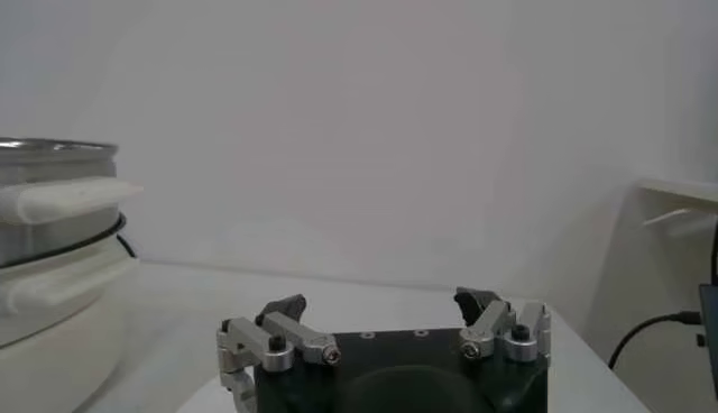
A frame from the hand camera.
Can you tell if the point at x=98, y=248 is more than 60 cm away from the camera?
nope
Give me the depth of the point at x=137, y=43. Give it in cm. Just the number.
58.1
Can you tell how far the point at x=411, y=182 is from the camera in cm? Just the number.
58.3
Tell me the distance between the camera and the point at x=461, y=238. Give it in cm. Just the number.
59.5
